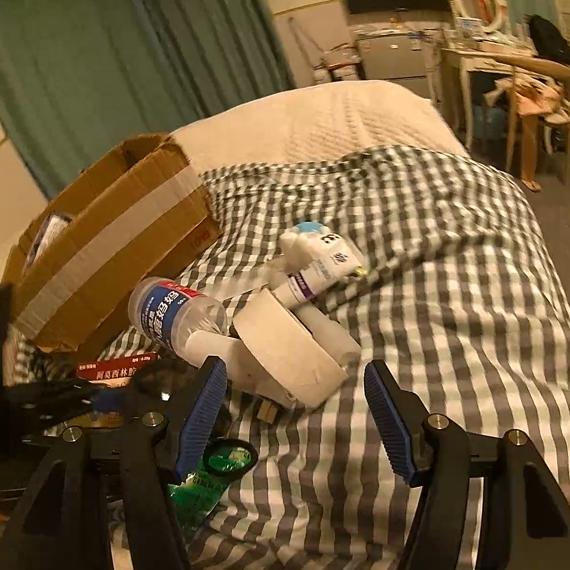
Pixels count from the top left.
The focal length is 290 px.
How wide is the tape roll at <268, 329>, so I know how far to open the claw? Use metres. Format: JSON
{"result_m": 0.031}
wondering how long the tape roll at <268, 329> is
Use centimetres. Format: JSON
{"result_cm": 7.4}
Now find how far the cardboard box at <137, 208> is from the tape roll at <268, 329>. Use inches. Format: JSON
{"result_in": 8.3}
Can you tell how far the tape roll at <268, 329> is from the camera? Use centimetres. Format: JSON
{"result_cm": 15.9}
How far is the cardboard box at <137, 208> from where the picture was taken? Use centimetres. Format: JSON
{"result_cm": 26.3}
